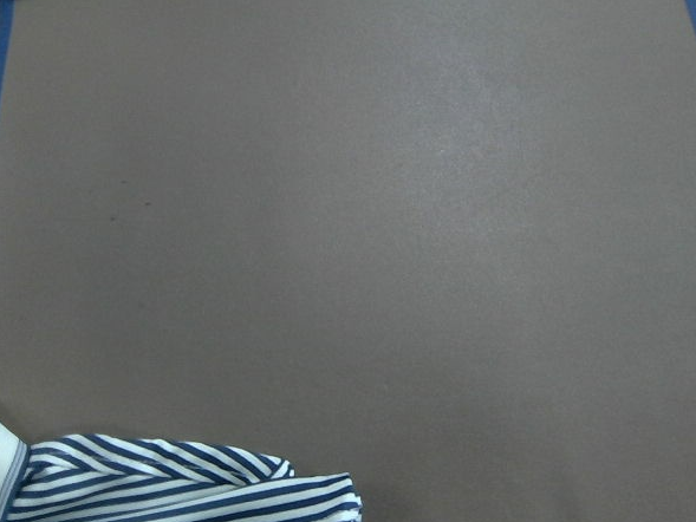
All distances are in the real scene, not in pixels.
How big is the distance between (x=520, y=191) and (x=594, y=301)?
6.5 cm

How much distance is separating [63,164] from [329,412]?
19.5 centimetres

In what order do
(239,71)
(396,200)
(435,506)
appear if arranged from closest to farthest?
(435,506) < (396,200) < (239,71)

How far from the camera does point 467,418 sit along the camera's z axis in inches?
9.69

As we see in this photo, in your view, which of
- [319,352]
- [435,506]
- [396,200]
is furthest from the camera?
[396,200]

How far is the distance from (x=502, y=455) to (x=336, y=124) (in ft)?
0.61

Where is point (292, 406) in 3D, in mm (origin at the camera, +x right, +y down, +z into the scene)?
(-26, 67, 252)

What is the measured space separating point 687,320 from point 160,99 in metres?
0.29

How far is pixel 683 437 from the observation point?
0.24 m

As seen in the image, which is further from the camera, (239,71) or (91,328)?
(239,71)

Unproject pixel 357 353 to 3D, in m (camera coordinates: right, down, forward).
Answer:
(0.004, 0.044, 0.258)

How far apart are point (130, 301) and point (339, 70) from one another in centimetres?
16.7

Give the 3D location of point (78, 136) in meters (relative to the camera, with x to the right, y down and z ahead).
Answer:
(-0.148, -0.068, 0.302)

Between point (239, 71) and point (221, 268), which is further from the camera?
point (239, 71)

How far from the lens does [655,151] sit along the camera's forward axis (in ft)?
0.92

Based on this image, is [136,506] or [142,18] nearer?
[136,506]

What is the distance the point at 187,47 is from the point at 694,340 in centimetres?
30.7

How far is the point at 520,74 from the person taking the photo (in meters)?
0.30

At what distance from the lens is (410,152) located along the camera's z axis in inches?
11.34

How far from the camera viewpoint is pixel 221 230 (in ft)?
0.92

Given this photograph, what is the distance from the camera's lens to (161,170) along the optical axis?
29.3 cm

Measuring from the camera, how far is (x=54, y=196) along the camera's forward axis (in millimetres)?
291

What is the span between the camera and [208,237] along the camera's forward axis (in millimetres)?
279
